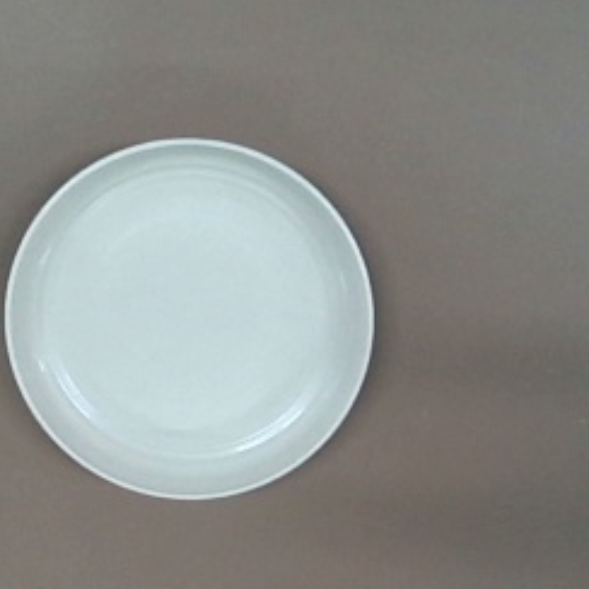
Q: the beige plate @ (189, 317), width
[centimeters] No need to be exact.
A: About 20 cm across.
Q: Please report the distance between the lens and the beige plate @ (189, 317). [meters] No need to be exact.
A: Roughly 0.52 m.
